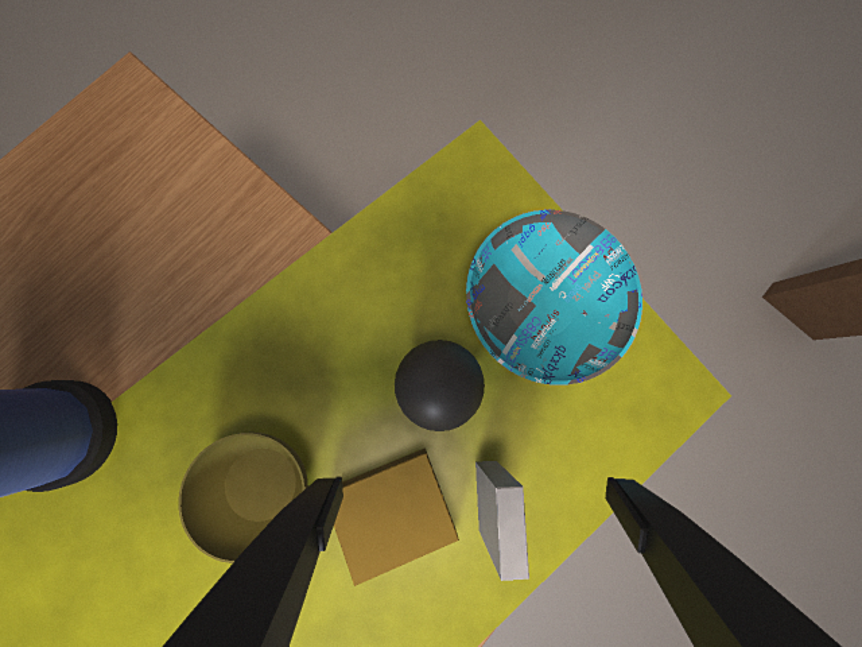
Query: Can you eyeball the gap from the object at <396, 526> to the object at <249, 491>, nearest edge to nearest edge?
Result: 12 millimeters
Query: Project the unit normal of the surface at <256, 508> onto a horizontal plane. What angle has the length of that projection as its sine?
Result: 0 deg
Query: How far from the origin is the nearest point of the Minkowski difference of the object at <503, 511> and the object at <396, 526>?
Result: 20 millimeters
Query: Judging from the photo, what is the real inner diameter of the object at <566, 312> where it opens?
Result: 147 millimeters
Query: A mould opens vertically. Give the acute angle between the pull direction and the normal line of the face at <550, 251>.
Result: 31 deg
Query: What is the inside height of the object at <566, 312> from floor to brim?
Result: 37 millimeters
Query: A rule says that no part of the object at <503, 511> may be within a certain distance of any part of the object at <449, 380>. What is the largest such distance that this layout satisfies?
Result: 40 millimeters
